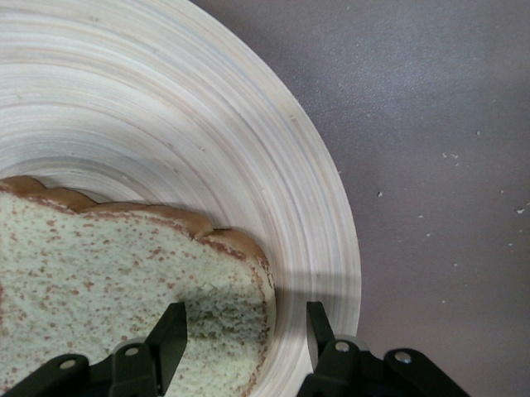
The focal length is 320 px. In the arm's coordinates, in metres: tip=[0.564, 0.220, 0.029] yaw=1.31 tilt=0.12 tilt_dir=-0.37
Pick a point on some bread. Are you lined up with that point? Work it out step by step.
Bread: pixel (108, 265)
Spot straight below the gripper: (245, 316)
Gap right in the picture ~ -0.064 m
Gap up in the picture ~ 0.031 m
Picture right, in the arm's axes = (cos(yaw), sin(yaw)) = (cos(1.31), sin(1.31)) = (0.258, 0.966)
Picture up, in the arm's axes = (-sin(yaw), cos(yaw)) = (-0.966, 0.258)
Move = gap right * picture right + gap up * picture up = -0.064 * (0.258, 0.966) + 0.031 * (-0.966, 0.258) = (-0.046, -0.054) m
New position = tip + move = (0.564, 0.220) + (-0.046, -0.054) = (0.518, 0.166) m
Length of the move = sqrt((-0.046)**2 + (-0.054)**2) = 0.071 m
Lined up (within 0.02 m)? 0.071 >= 0.02, so no
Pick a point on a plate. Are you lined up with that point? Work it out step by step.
Plate: pixel (166, 125)
Spot straight below the gripper: (245, 316)
Gap right in the picture ~ -0.035 m
Gap up in the picture ~ 0.095 m
Picture right, in the arm's axes = (cos(yaw), sin(yaw)) = (cos(1.31), sin(1.31)) = (0.258, 0.966)
Picture up, in the arm's axes = (-sin(yaw), cos(yaw)) = (-0.966, 0.258)
Move = gap right * picture right + gap up * picture up = -0.035 * (0.258, 0.966) + 0.095 * (-0.966, 0.258) = (-0.101, -0.009) m
New position = tip + move = (0.564, 0.220) + (-0.101, -0.009) = (0.463, 0.211) m
Length of the move = sqrt((-0.101)**2 + (-0.009)**2) = 0.101 m
Lined up (within 0.02 m)? 0.101 >= 0.02, so no
